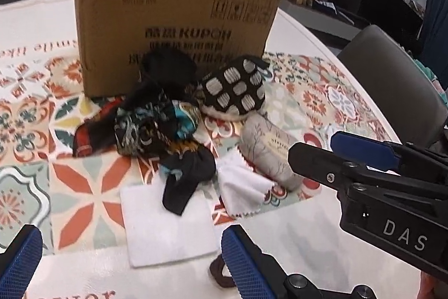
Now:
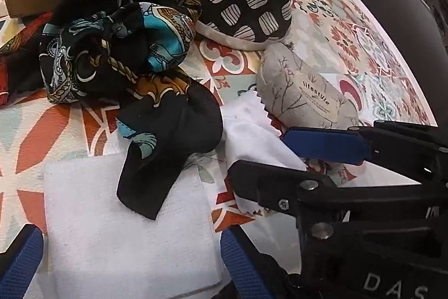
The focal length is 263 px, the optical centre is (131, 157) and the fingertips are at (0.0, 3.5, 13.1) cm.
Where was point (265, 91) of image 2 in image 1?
[243, 146]
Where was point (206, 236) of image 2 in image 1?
[208, 226]
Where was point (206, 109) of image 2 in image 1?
[207, 159]
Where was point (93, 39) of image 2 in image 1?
[149, 121]
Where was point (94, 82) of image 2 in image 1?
[150, 144]
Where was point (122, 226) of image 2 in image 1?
[164, 220]
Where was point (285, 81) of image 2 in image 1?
[254, 140]
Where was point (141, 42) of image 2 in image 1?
[173, 123]
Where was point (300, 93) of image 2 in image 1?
[264, 146]
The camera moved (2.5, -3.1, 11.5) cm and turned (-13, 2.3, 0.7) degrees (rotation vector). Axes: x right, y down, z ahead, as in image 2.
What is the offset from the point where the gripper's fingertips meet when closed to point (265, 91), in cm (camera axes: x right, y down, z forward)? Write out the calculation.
In image 1: (243, 146)
Lens distortion: too large to triangulate
Depth by eye ≈ 15.4 cm
Right of the camera ≈ 8.9 cm
Down from the camera ≈ -4.4 cm
Offset = (right, down, depth) − fingertips = (8.9, -4.4, 15.4) − (0.0, 3.5, 13.1) = (8.9, -7.9, 2.3) cm
Between the fingers? no
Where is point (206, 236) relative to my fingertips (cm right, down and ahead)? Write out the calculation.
In image 1: (208, 226)
Lens distortion: small
Without the rotation = (208, 226) rotated by (13, -2.3, -0.7) degrees = (195, 164)
Parallax in y = 164 − 236 = -72 px
Pixels from centre = 164 − 157 = 7 px
Depth = (focal length × move down − pixels from centre × move ahead) ÷ parallax = (263 × (-3.1) − 7 × 11.5) ÷ (-72) = (-815.3 − 80.5) ÷ (-72) = -895.8 ÷ (-72) = 12.4 cm
Right of the camera ≈ 3.7 cm
Down from the camera ≈ 3.9 cm
Offset = (right, down, depth) − fingertips = (3.7, 3.9, 12.4) − (0.0, 3.5, 13.1) = (3.7, 0.4, -0.7) cm
Between the fingers? maybe
